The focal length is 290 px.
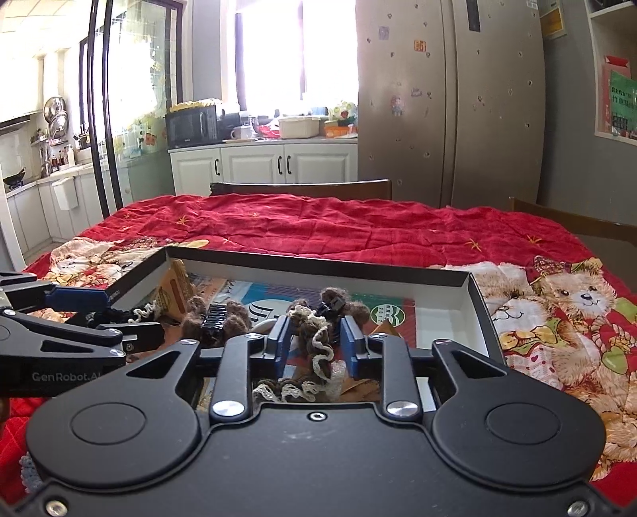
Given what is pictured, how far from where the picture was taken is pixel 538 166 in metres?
1.08

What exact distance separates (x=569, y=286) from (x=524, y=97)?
1213mm

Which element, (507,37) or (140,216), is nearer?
(140,216)

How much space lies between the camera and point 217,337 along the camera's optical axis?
0.19 meters

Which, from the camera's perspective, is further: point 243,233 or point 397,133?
point 397,133

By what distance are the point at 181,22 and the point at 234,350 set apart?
107.43 inches

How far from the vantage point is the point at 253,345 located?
91mm

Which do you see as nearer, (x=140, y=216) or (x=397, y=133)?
(x=140, y=216)

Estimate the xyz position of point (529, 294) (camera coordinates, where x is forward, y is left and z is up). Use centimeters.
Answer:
(26.1, -23.2, -4.8)

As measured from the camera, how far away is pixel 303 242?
39.4 centimetres

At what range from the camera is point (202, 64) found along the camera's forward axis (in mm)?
1923

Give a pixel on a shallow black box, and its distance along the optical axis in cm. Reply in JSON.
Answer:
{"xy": [318, 264], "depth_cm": 27.1}

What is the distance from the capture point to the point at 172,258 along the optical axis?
12.17 inches

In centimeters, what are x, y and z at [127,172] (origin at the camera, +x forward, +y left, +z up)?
(167.1, 128.7, 53.0)

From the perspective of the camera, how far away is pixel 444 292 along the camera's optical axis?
246 millimetres

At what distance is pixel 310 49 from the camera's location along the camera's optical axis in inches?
71.31

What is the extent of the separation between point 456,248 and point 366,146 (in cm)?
101.6

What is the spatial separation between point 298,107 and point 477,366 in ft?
7.12
